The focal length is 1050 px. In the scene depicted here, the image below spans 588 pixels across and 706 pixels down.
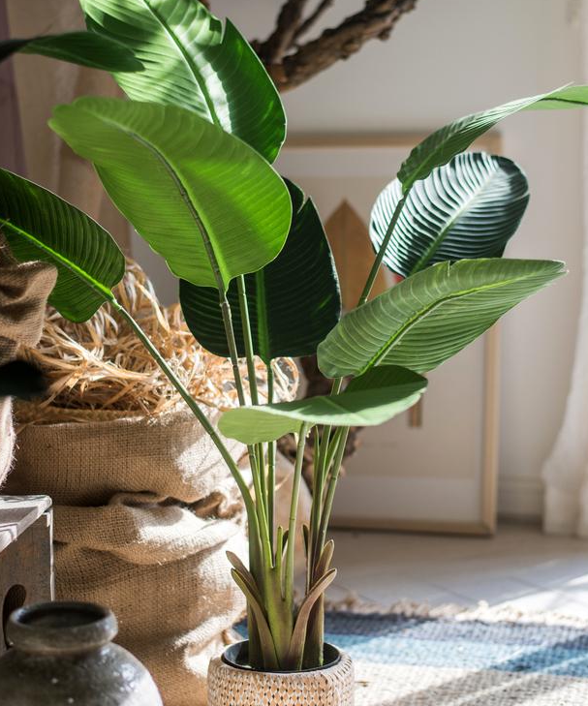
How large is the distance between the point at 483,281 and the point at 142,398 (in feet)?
2.12

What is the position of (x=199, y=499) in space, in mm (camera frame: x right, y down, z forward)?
(-143, 221, 1593)

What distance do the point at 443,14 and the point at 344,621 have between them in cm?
153

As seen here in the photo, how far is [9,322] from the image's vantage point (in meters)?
1.06

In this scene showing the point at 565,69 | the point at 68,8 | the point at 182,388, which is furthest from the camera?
the point at 565,69

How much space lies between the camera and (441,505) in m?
2.71

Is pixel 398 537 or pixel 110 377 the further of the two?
pixel 398 537

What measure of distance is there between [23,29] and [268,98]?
0.96 m

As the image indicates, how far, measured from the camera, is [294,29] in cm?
232

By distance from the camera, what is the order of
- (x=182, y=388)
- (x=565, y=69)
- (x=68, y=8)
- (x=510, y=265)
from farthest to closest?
(x=565, y=69), (x=68, y=8), (x=182, y=388), (x=510, y=265)

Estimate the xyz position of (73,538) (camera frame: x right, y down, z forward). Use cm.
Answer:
(-31, 26, 147)

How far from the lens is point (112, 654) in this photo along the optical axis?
981 mm

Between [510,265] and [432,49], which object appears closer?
[510,265]

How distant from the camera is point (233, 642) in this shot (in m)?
1.59

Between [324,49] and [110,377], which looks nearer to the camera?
[110,377]

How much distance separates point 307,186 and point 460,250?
1.32 metres

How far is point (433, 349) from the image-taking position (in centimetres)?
131

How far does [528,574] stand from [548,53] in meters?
1.28

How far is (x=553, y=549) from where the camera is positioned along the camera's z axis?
2.52 m

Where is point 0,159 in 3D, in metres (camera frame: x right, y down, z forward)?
(-0.49, -0.32, 1.77)

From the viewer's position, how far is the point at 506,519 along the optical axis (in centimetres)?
277

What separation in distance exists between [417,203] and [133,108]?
2.09 ft

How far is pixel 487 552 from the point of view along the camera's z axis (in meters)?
2.51
